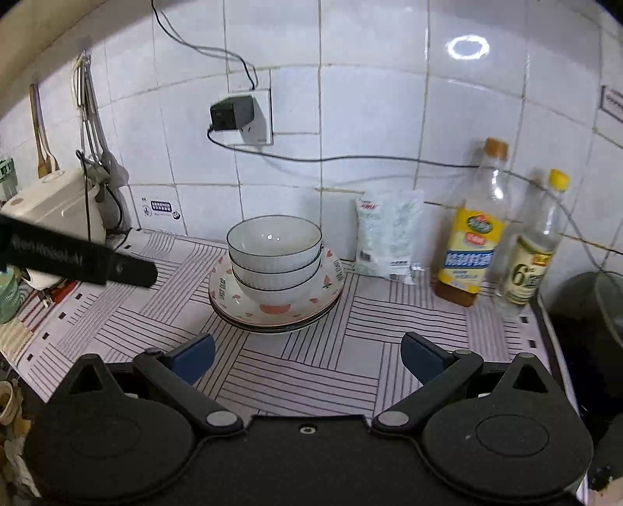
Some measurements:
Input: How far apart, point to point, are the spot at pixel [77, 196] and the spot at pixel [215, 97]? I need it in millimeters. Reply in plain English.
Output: Approximately 364 mm.
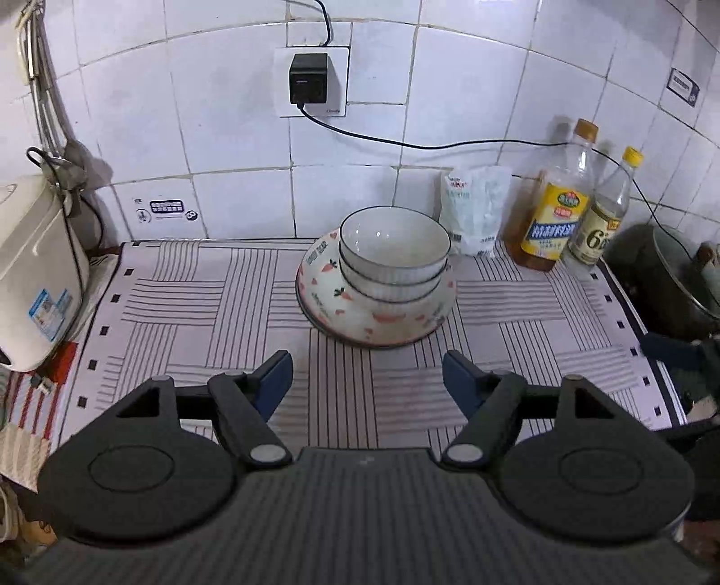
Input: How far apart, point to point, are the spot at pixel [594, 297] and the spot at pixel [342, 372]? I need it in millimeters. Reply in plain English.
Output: Approximately 454 mm.
